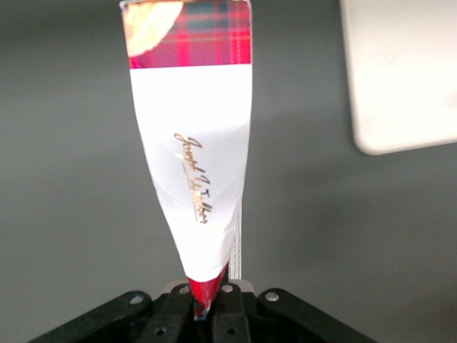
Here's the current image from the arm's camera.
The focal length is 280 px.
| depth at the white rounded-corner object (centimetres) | 41 |
